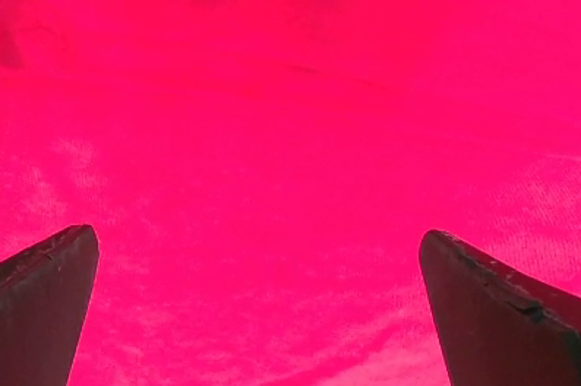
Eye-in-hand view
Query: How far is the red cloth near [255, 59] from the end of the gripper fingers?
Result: 2.3 inches.
